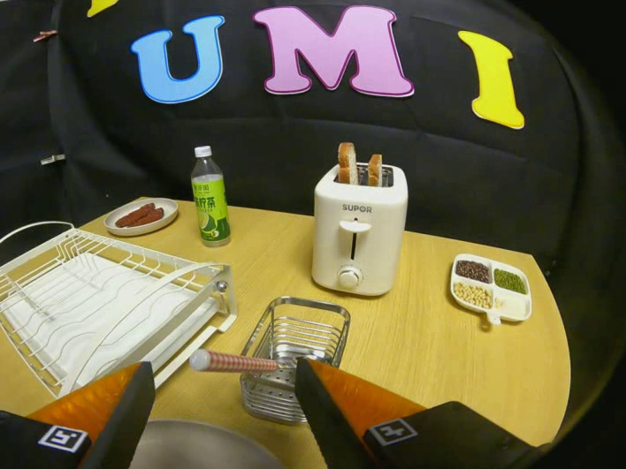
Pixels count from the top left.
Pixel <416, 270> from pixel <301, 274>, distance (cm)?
19.8
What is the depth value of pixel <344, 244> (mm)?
362
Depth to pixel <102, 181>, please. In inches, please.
30.9
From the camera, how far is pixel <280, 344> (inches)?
10.8
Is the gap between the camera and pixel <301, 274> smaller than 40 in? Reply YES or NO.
YES
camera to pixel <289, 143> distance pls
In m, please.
0.657
